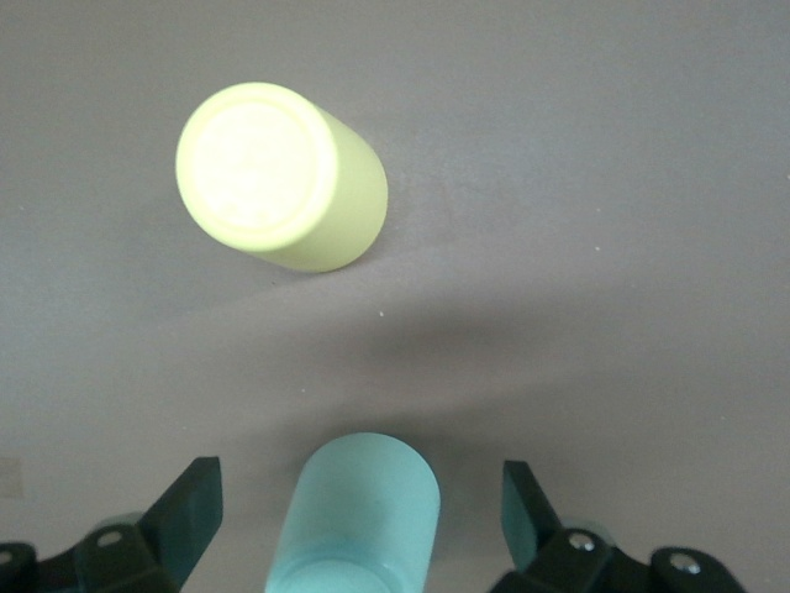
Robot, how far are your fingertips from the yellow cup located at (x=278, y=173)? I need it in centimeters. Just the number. 10.5
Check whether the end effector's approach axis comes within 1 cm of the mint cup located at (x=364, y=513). no
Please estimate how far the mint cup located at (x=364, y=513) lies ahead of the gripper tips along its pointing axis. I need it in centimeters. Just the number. 1.9
